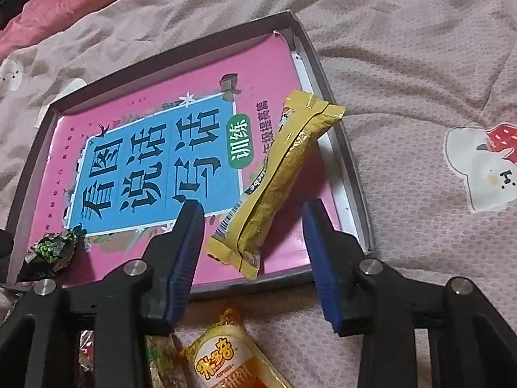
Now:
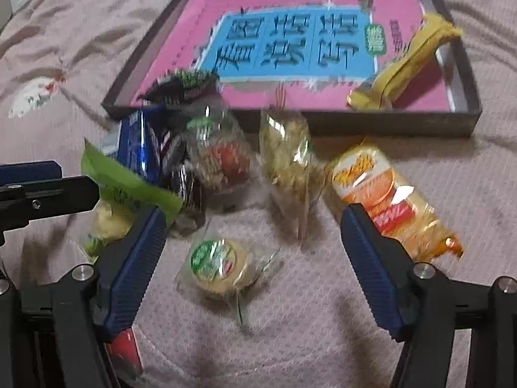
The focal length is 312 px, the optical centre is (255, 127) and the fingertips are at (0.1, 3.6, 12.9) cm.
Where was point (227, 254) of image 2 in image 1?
out of view
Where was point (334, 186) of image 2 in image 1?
[196, 377]
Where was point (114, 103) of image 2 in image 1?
[5, 282]
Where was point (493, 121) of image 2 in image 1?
[405, 229]
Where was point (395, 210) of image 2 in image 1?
out of view
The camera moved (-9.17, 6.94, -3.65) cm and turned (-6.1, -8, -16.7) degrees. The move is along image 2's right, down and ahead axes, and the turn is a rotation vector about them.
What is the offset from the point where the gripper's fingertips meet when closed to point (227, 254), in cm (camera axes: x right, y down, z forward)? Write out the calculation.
In image 1: out of view, so can't triangulate
Depth by eye: about 16.1 cm
Right of the camera: about -1.6 cm
Down from the camera: about 7.0 cm
Offset = (right, down, depth) - fingertips = (-1.6, 7.0, 16.1) - (0.1, 3.6, 12.9) = (-1.7, 3.4, 3.2) cm
Would the fingertips close on that exact spot? no
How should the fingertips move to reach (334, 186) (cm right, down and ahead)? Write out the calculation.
In image 1: (196, 377)
Lens distortion: too large to triangulate
Depth by eye: about 17.6 cm
Right of the camera: about 4.6 cm
Down from the camera: about 3.5 cm
Offset = (right, down, depth) - fingertips = (4.6, 3.5, 17.6) - (0.1, 3.6, 12.9) = (4.5, -0.1, 4.7) cm
Would the fingertips close on that exact spot? no
